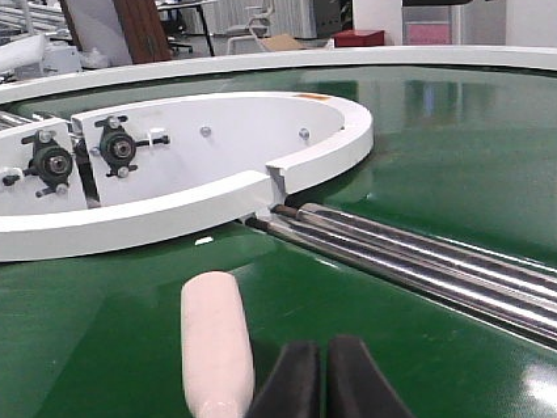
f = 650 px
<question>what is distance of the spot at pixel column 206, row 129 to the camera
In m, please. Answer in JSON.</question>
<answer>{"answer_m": 1.179}</answer>
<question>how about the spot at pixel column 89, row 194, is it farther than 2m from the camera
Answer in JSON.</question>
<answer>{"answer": false}</answer>
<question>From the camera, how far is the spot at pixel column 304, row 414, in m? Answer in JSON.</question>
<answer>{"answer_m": 0.091}</answer>
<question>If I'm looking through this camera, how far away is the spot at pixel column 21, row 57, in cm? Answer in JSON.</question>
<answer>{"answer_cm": 190.5}</answer>
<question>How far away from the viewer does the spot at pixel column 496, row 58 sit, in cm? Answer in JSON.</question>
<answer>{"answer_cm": 137.4}</answer>
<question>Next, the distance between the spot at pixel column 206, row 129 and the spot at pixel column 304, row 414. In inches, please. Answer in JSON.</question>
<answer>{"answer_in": 43.7}</answer>
